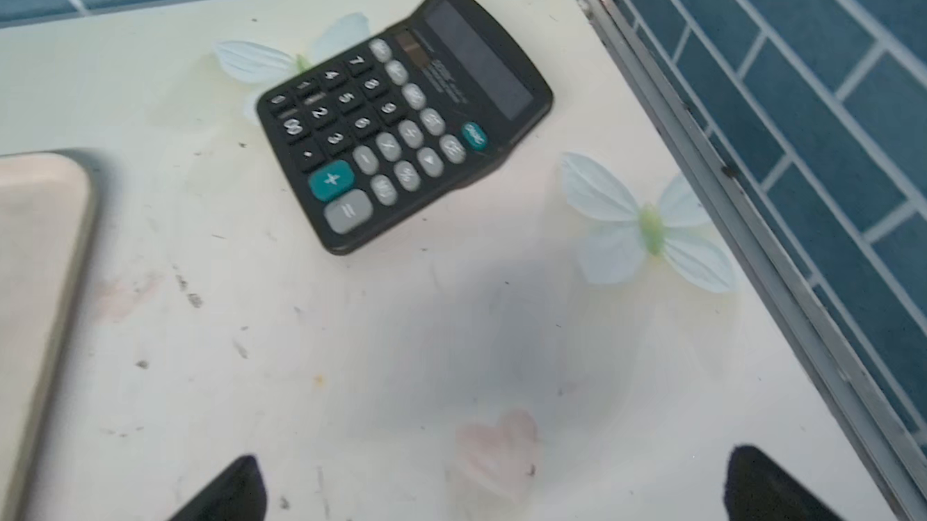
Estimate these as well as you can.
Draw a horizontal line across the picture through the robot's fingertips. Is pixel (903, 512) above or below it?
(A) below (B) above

A

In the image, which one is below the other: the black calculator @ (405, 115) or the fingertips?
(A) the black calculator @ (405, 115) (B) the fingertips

B

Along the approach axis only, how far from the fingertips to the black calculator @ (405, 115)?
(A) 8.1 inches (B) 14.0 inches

A

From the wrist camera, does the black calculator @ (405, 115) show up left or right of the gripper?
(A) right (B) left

B

